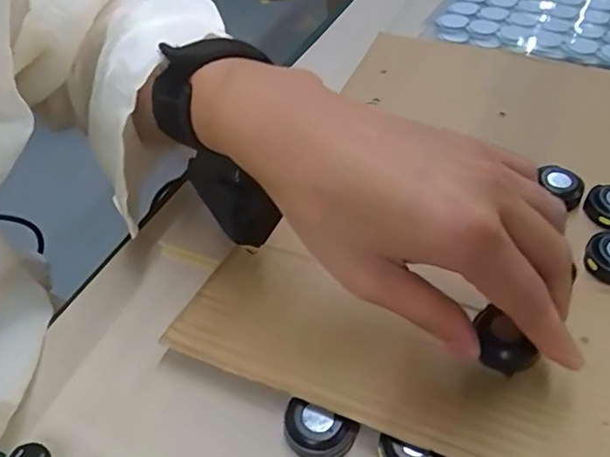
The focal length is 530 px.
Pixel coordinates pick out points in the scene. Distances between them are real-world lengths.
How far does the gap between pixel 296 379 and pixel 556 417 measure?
111mm

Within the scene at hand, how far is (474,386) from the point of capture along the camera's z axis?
0.232 meters

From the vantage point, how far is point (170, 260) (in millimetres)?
304

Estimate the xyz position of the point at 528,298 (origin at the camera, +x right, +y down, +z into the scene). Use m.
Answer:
(0.079, 0.025, 0.186)

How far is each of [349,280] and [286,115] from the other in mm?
69

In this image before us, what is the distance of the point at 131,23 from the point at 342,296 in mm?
174

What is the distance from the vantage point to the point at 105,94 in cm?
25.8

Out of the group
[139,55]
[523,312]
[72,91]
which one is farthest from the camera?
[72,91]

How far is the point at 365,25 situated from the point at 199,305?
0.637 meters

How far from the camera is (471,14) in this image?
0.471 meters

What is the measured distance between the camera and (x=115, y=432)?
0.238 m

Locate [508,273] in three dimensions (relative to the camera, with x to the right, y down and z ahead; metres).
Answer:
(0.070, 0.015, 0.181)

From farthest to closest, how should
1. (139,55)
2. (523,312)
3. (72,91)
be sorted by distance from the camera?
(72,91) > (139,55) > (523,312)

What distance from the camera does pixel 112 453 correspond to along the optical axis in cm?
23.1

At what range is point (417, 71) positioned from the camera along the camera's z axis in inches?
20.05

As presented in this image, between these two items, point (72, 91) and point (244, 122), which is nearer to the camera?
point (244, 122)

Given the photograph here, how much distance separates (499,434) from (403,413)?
4.0 cm

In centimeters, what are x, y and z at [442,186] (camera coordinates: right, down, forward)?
(4.8, -1.5, 18.2)

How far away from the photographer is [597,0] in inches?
19.83

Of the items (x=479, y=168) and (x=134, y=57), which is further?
(x=134, y=57)

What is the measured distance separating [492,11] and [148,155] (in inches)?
13.61

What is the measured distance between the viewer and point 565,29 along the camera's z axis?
1.501ft
